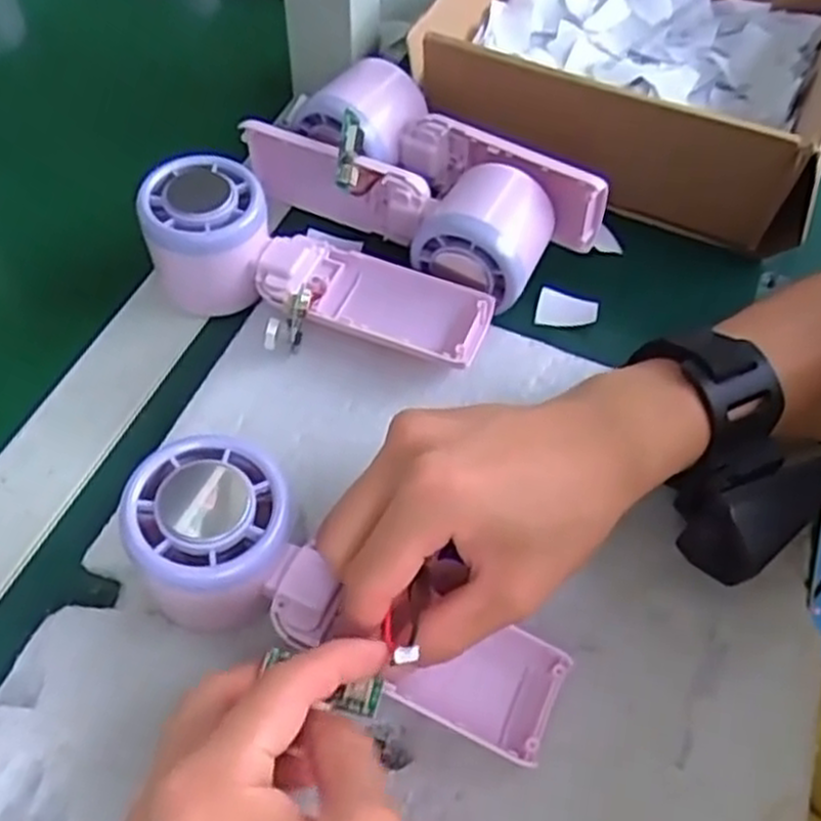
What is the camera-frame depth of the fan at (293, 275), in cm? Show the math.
Edges: (140, 185), (473, 361)
True span across the view: about 17.2 cm
Span in the image = sqrt((473 - 140)^2 + (361 - 185)^2) = 377 px
Focal length: about 820 px
Depth = focal length * true span / span in the image = 820 * 17.2 / 377 = 37.4 cm
